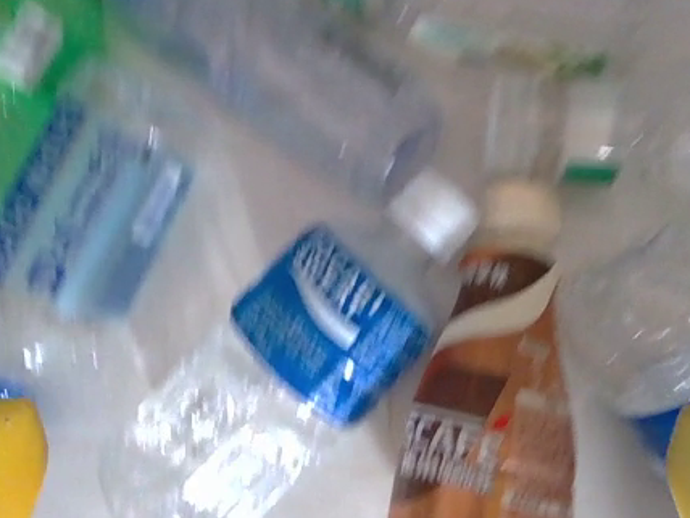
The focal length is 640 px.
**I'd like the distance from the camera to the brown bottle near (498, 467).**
Looks like 0.198 m.

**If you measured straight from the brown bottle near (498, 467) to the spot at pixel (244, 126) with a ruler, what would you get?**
Approximately 0.182 m.

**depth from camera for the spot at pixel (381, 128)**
Somewhere near 0.232 m.

